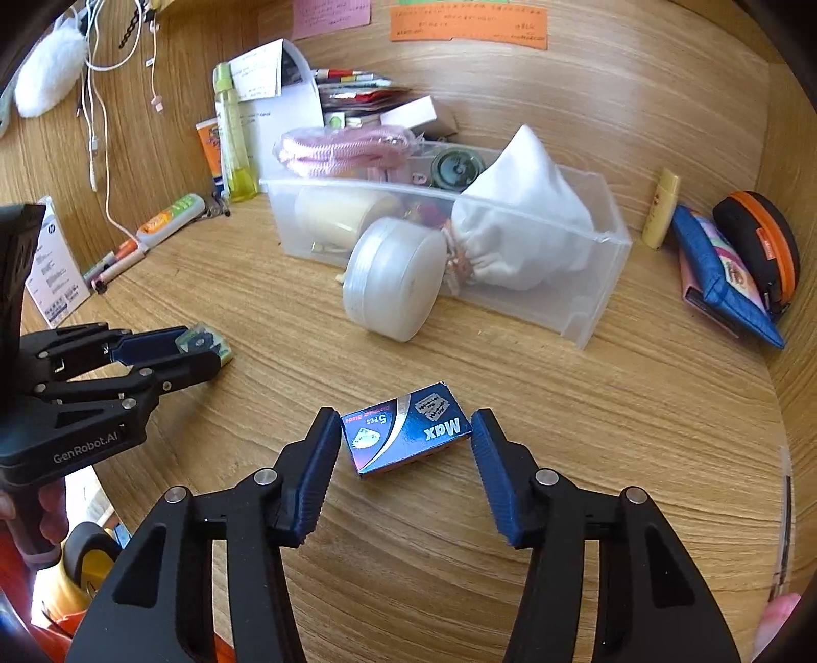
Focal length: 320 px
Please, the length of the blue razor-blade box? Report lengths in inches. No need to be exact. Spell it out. two inches
